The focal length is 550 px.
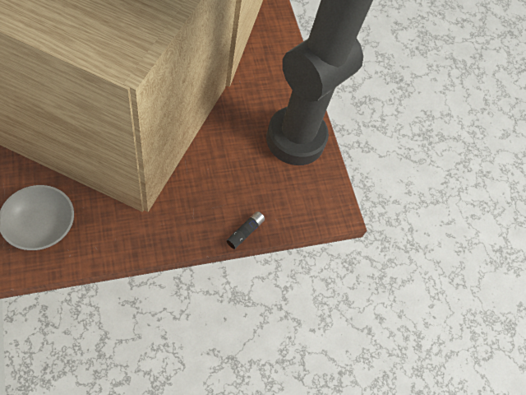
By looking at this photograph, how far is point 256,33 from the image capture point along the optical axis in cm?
100.4

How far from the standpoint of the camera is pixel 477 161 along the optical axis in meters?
1.970

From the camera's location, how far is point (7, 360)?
4.785 ft

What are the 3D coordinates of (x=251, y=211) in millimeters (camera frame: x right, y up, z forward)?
(-18, -22, 839)

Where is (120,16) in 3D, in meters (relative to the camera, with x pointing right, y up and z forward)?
(-0.155, 0.197, 0.604)

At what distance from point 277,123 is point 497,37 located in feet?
5.797

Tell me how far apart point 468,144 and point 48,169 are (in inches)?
62.54

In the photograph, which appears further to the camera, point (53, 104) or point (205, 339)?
point (205, 339)

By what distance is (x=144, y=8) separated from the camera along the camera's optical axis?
61.3 centimetres

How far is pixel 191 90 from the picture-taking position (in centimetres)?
75.0

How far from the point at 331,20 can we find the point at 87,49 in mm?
273

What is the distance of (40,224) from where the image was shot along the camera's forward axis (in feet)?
2.558

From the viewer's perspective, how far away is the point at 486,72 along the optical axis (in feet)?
7.136

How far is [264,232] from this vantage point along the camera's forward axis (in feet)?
2.712

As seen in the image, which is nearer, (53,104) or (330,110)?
(53,104)

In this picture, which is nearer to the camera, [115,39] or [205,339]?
[115,39]

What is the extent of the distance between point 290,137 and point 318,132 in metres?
0.051
